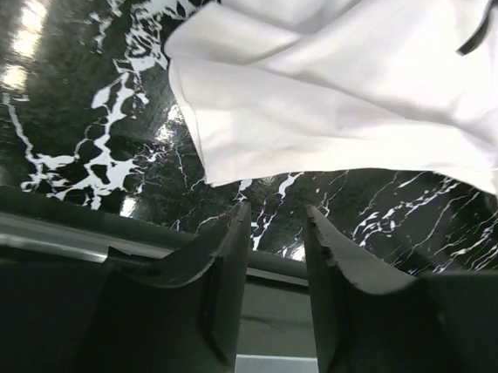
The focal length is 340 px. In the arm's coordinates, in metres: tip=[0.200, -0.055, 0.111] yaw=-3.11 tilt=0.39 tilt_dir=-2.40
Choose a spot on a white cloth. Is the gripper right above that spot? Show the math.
White cloth: pixel (326, 67)
Spot straight below the gripper: (234, 113)
Gap right in the picture ≈ 0.063 m
Gap up in the picture ≈ 0.026 m
Picture right, in the arm's axes = (cos(yaw), sin(yaw)) = (cos(-3.11), sin(-3.11)) = (-1.000, -0.032)
Picture up, in the arm's axes = (-sin(yaw), cos(yaw)) = (0.032, -1.000)
Move = gap right * picture right + gap up * picture up = 0.063 * (-1.000, -0.032) + 0.026 * (0.032, -1.000) = (-0.062, -0.028) m
Target = tip + move = (0.200, -0.055) + (-0.062, -0.028) = (0.138, -0.083) m
Distance to move = sqrt((-0.062)^2 + (-0.028)^2) = 0.068 m
Lined up (within 0.02 m)? 0.068 >= 0.02, so no
